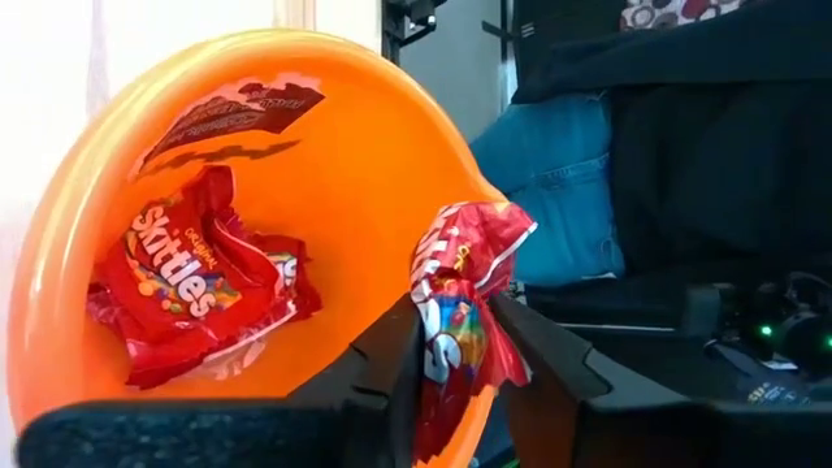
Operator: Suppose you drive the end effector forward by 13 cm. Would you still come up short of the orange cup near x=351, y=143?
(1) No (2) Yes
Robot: 1
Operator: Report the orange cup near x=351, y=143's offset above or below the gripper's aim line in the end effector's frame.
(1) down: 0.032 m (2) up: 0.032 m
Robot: 2
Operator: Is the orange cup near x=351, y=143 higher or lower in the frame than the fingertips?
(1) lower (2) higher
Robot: 2
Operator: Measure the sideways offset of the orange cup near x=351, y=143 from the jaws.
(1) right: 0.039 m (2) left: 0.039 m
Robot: 2
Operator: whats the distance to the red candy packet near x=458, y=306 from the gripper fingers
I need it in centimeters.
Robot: 1.7 cm.
